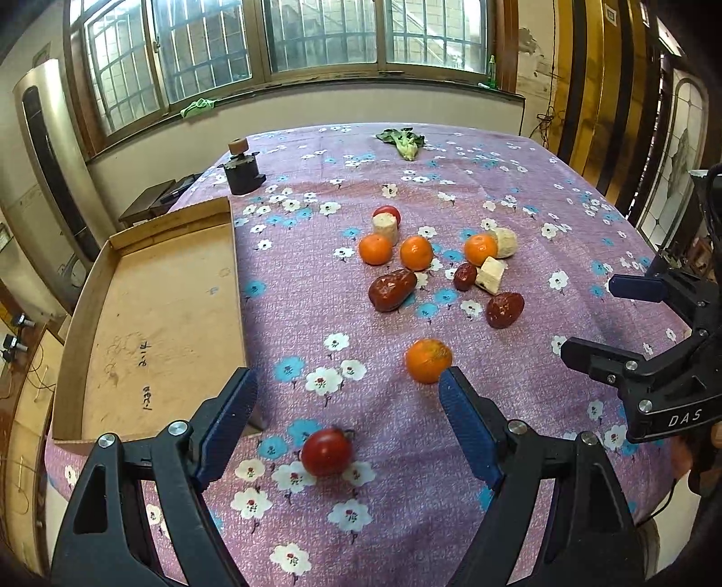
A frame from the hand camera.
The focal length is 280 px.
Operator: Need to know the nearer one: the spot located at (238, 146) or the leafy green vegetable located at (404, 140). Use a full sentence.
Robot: Looking at the spot located at (238, 146) and the leafy green vegetable located at (404, 140), what sits nearer the lens is the spot located at (238, 146).
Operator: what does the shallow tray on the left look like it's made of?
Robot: cardboard
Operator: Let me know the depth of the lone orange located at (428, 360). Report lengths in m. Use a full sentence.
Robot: In this image, the depth of the lone orange located at (428, 360) is roughly 0.180 m.
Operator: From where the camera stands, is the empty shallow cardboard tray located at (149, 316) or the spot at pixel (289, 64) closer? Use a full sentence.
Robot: Between the empty shallow cardboard tray located at (149, 316) and the spot at pixel (289, 64), the lens is nearest to the empty shallow cardboard tray located at (149, 316).
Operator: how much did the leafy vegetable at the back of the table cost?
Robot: can't tell from a photo
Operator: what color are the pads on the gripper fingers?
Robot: dark blue
